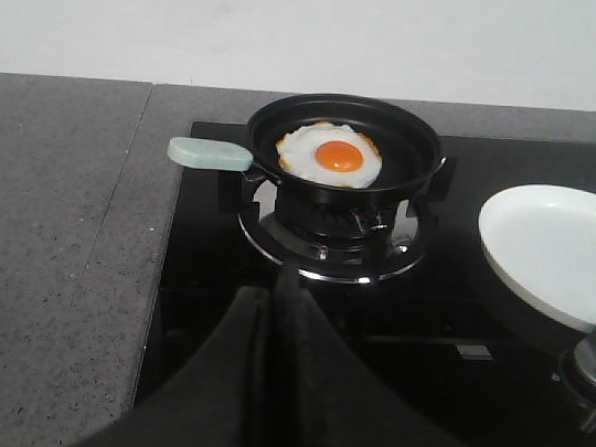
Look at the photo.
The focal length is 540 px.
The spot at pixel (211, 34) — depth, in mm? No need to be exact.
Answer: ~664 millimeters.
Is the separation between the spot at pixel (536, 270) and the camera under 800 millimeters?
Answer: Yep.
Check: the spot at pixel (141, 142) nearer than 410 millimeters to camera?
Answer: Nope.
